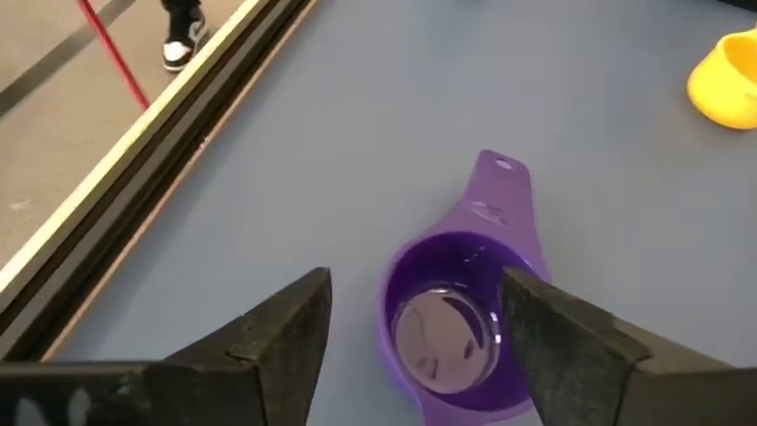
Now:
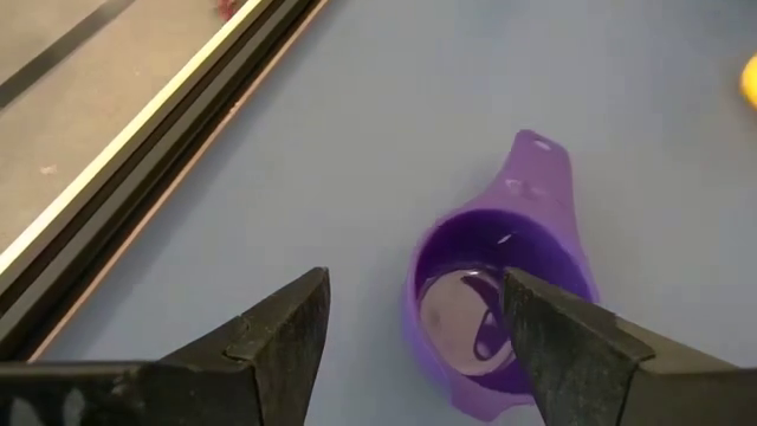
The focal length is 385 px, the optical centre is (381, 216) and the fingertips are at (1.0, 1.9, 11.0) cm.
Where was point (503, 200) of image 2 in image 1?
[468, 222]
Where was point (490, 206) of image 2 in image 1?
[456, 229]
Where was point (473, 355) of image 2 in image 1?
[445, 375]
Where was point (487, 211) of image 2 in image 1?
[454, 234]
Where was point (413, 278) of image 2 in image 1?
[383, 304]
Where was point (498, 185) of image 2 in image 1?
[463, 206]
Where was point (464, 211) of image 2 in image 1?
[432, 234]
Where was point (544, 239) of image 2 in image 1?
[510, 258]
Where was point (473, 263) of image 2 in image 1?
[442, 283]
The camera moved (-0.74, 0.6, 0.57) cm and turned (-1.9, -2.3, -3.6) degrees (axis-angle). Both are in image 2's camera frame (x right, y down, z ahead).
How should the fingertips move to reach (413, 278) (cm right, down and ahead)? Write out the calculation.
Match in image 1: (383, 304)
Lens distortion: small
Without the rotation = (383, 304) rotated by (1.9, 2.3, 3.6) degrees = (393, 291)
Shift in x = 393 − 413 = -20 px
Pixels from centre = 393 − 381 = 12 px
Depth = (focal length × move right − pixels from centre × move ahead) ÷ shift = (385 × (-0.74) − 12 × 0.57) ÷ (-20) = (-284.9 − 6.84) ÷ (-20) = -291.74 ÷ (-20) = 14.6 cm
Right of the camera = (x − centre x) × depth ÷ focal length = (413 − 381) × 14.6 ÷ 385 = 1.2 cm
Down from the camera = (y − centre y) × depth ÷ focal length = (278 − 216) × 14.6 ÷ 385 = 2.4 cm
Offset = (right, down, depth) − fingertips = (1.2, 2.4, 14.6) − (1.0, 1.9, 11.0) = (0.2, 0.5, 3.6) cm
Between the fingers? no
